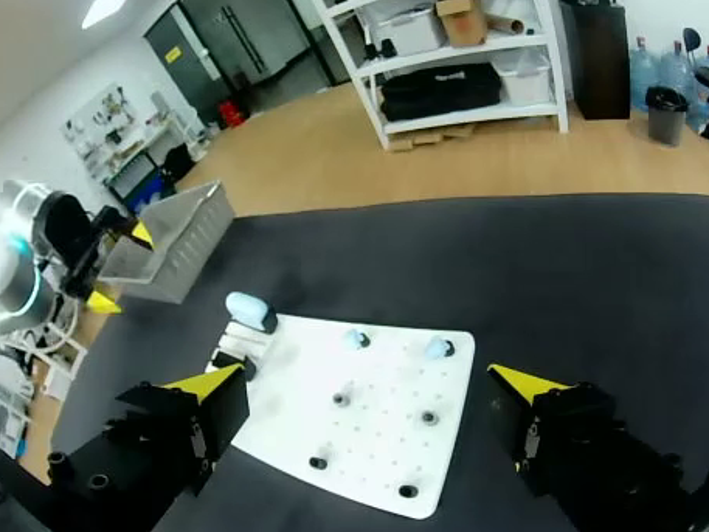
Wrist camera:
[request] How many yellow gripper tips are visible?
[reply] Four yellow tips
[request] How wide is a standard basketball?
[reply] About 24 cm across
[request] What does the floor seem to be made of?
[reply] The floor seems to be made of wood or a wood-look laminate.
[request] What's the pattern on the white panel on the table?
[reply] Rows of small dots
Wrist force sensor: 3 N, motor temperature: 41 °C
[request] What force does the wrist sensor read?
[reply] The wrist force sensor reads 3 N.
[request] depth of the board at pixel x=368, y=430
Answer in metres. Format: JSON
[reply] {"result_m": 0.25}
